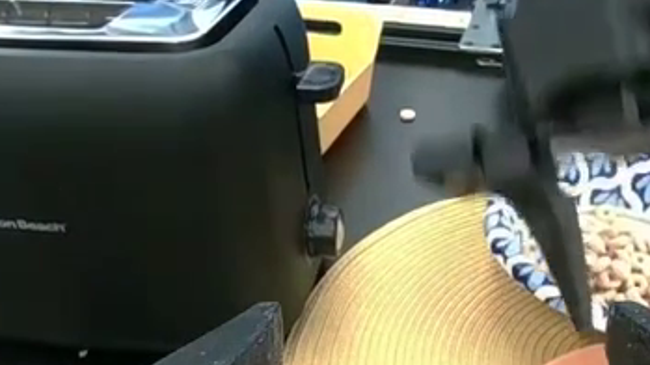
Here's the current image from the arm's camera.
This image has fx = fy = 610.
(1) From pixel <440, 285>, how far is pixel <643, 190> in inches? Roughly is fine.
Solution: Roughly 7 in.
(2) Tell me if pixel <643, 190> is nearer to the camera than 8 in. Yes or no?
Solution: No.
(3) Quick one: how much further out is pixel <388, 177> than pixel <235, 86> in inches? Roughly is fine.
Solution: Just about 9 in.
